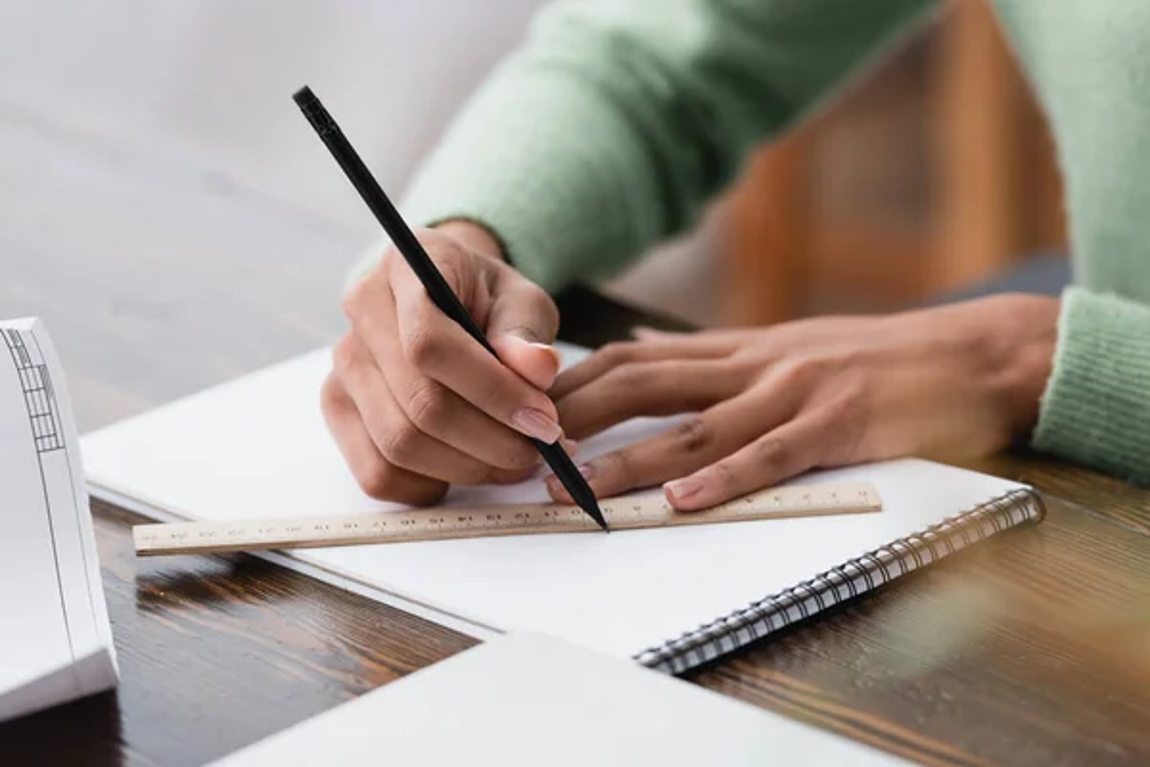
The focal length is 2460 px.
What is the true length of the notebook at (543,570), not its size in pixels (metres)?
Answer: Around 0.260 m
How much distance separates the camera from the black pencil at (428,275) (metres)?
Answer: Around 0.699 m
Length of the straight line joining the notebook at (543,570) and the black pencil at (428,275) (metres)?
Answer: Around 0.095 m
